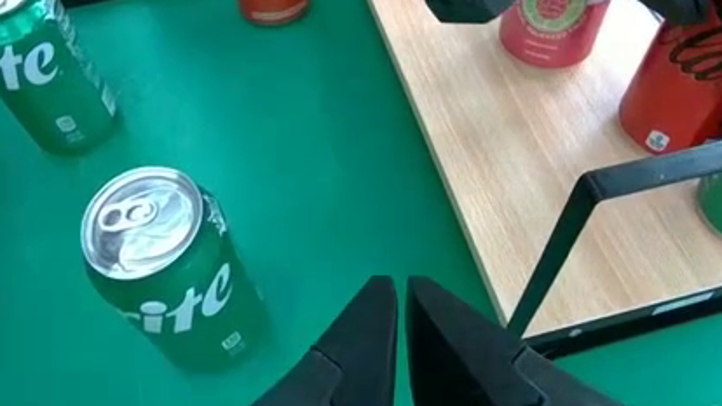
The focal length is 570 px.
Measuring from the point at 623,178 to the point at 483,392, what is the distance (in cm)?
13.4

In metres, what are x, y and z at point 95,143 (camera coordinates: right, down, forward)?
(-0.198, -0.044, 0.421)

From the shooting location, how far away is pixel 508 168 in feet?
1.133

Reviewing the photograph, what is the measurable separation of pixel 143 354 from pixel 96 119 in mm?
180

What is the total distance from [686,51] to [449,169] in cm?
13.8

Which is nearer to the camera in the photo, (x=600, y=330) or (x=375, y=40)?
(x=600, y=330)

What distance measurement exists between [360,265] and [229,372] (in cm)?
10.1

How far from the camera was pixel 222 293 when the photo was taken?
26.6cm

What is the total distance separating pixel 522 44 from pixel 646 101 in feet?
0.296

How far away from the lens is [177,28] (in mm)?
497

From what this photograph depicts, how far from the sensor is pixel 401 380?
321 millimetres

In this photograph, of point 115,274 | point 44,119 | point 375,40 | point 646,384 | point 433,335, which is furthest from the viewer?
point 375,40

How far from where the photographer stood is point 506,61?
395 millimetres

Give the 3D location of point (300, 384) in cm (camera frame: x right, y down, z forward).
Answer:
(-0.7, 2.1, 6.5)

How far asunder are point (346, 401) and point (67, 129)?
402 mm

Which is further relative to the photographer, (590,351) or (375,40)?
(375,40)

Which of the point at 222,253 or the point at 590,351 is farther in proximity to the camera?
the point at 590,351

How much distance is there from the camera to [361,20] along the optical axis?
49.2 cm

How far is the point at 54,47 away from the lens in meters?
0.357

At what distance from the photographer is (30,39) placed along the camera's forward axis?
34.2 centimetres

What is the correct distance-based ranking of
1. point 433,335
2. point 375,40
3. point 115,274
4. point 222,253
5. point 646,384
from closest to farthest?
point 433,335
point 115,274
point 222,253
point 646,384
point 375,40

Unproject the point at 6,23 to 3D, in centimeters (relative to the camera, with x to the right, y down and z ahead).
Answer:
(-20.9, -10.6, 33.1)

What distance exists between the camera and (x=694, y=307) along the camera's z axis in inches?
13.07
